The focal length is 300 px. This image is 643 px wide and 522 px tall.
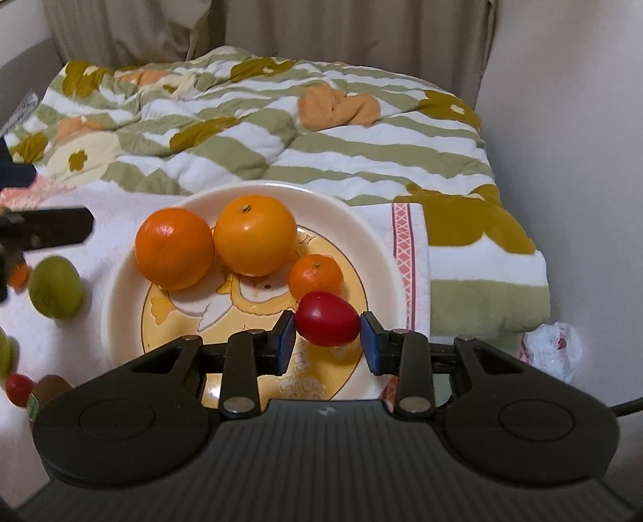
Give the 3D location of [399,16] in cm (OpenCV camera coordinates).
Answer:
(29.4, -91.5, 90.5)

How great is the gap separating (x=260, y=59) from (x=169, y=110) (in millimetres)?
456

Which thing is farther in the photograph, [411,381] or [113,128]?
[113,128]

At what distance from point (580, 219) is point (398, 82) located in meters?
0.727

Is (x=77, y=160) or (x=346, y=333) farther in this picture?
(x=77, y=160)

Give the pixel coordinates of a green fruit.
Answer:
(56, 287)

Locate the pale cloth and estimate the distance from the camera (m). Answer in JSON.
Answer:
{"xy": [117, 209], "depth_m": 0.264}

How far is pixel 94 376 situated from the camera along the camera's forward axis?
0.158 metres

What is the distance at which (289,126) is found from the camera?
0.649 meters

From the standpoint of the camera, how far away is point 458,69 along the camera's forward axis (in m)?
1.012

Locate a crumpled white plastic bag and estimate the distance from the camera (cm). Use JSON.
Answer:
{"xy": [556, 349], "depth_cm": 43.4}

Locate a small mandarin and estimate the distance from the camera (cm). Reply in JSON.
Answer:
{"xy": [316, 276], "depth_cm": 18.6}

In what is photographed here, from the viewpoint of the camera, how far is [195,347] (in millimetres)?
85

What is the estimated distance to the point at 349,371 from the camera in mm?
174

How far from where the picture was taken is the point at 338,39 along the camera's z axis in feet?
3.370

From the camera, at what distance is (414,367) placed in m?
0.074

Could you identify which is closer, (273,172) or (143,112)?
(273,172)

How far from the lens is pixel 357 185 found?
49.3cm

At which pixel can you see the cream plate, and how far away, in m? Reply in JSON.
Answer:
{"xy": [373, 240], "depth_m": 0.206}

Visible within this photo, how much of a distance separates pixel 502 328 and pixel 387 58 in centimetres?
116.6

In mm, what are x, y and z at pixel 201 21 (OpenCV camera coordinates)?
(-494, -896, 865)

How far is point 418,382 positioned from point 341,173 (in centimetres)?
53.6
